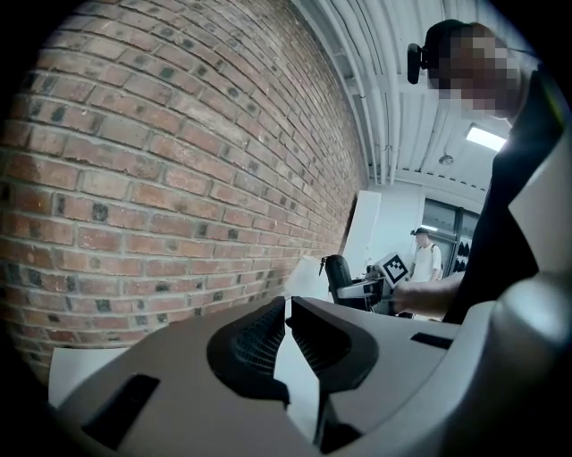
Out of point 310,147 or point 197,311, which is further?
point 310,147

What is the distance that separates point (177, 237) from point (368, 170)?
2.936m

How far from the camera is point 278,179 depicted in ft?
1.764

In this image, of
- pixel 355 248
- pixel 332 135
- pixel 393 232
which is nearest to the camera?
pixel 332 135

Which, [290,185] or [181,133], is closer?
[181,133]

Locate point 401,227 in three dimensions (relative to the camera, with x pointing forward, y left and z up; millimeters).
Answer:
(1996, -2107, 18)

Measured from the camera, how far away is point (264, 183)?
48.7 cm

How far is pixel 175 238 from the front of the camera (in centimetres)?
29.8

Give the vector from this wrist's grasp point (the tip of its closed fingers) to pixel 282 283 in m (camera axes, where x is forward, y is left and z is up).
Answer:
(0.653, 0.021, -0.274)

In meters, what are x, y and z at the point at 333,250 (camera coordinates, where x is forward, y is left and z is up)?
(1.438, -0.540, -0.248)

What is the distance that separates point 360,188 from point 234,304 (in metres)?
2.162

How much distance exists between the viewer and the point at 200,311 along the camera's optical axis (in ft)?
1.270

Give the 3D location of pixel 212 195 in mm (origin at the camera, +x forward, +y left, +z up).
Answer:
(351, 207, 95)

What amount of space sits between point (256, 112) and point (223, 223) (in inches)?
15.41

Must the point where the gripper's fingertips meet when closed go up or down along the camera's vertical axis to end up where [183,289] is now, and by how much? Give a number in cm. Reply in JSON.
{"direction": "down", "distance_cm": 13.4}

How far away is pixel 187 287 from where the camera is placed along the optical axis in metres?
0.342

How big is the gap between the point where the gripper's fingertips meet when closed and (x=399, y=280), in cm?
29.6

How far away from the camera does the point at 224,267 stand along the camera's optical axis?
1.440ft

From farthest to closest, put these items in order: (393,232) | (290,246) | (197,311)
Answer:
1. (393,232)
2. (290,246)
3. (197,311)

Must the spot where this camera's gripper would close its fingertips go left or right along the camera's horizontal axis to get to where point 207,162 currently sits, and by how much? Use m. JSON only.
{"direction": "left", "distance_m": 0.217}

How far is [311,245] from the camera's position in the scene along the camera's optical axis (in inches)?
36.87

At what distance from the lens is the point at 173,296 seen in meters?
0.309

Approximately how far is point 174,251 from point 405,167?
3.365 m

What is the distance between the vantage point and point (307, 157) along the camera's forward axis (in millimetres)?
656

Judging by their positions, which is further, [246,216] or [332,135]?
[332,135]

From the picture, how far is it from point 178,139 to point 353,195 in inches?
69.00

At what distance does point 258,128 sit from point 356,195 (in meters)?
1.699
